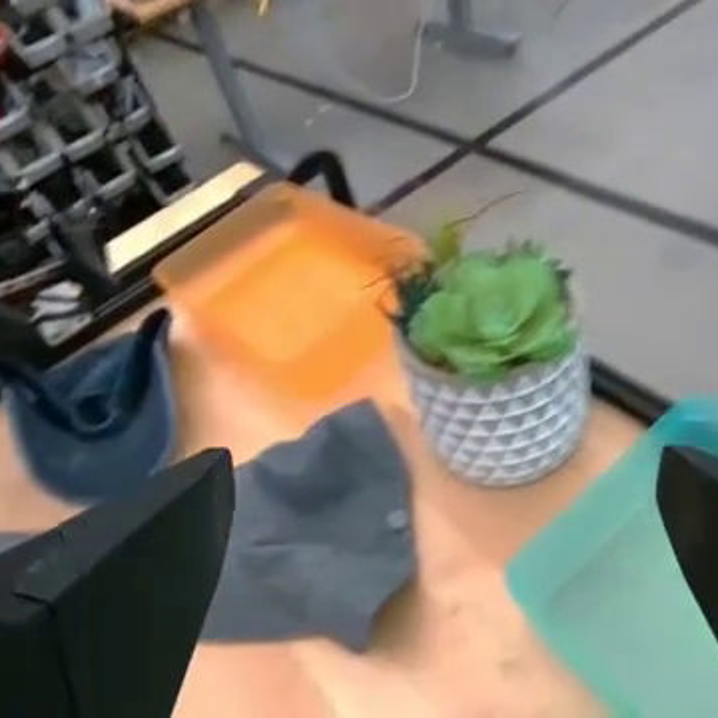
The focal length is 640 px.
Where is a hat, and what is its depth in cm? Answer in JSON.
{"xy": [90, 407], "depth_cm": 63.2}
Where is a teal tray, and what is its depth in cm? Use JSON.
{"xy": [597, 581], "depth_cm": 41.7}
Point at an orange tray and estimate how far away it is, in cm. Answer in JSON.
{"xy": [278, 282], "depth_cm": 72.5}
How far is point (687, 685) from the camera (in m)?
0.364
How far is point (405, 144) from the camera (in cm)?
265.4
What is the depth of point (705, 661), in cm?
36.9
